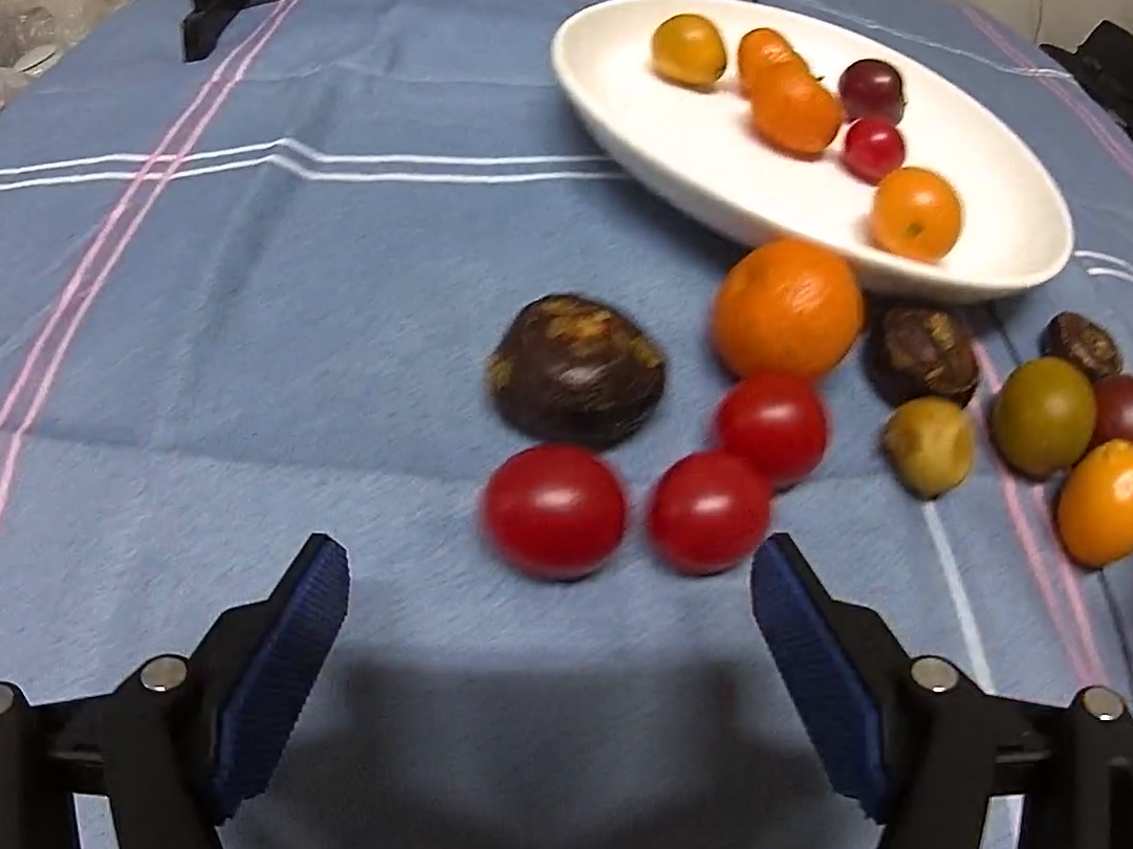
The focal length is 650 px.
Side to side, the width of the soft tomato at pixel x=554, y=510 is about 3 cm.
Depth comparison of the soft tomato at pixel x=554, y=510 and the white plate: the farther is the white plate.
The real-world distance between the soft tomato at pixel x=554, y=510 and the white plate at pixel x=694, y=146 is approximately 19 cm.
